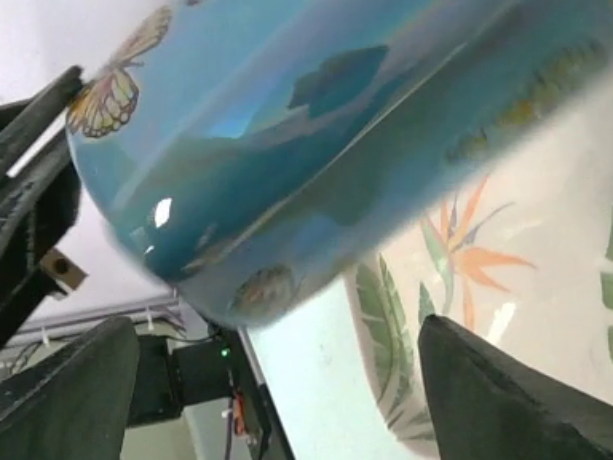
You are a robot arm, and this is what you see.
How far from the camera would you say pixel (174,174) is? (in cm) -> I'd estimate 12.1 cm.
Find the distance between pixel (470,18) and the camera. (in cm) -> That's 11.7 cm.
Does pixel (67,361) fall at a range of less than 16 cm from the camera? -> Yes
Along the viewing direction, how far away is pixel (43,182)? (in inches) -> Roughly 6.6 in.
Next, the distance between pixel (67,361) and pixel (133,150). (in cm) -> It's about 4.4 cm.
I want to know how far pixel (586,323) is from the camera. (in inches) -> Looks like 7.4 in.
